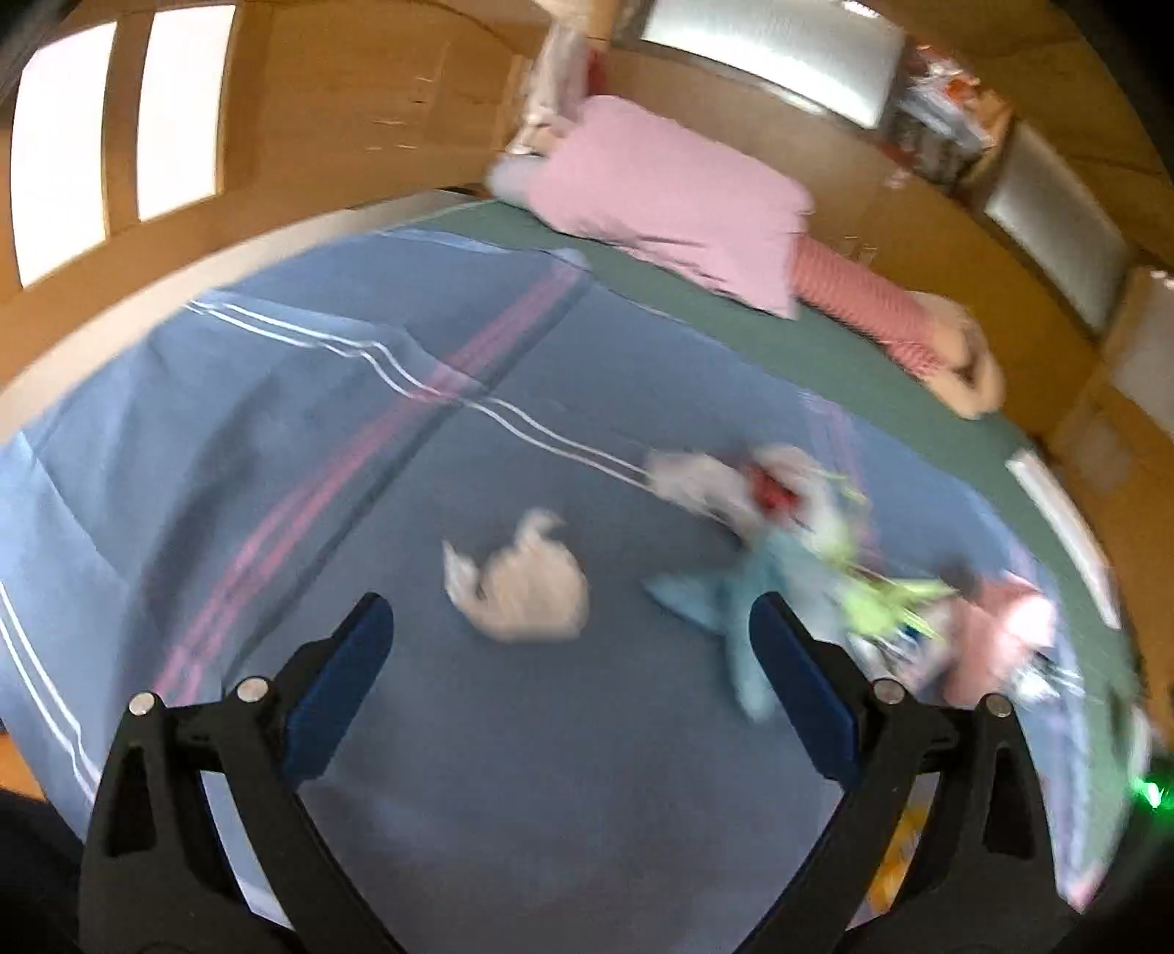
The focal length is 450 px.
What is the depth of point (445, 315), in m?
0.370
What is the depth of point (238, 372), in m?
0.257
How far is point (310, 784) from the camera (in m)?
0.119
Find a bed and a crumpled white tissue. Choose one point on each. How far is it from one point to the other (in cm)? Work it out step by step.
Bed: pixel (243, 470), depth ≈ 20.5 cm
Crumpled white tissue: pixel (522, 588), depth ≈ 18.2 cm
Gap in the image plane ≈ 17.0 cm
Depth gap = 20.5 - 18.2 = 2.3 cm
Total distance = sqrt(gap in the image plane^2 + depth gap^2) = sqrt(17.0^2 + 2.3^2) = 17.2 cm
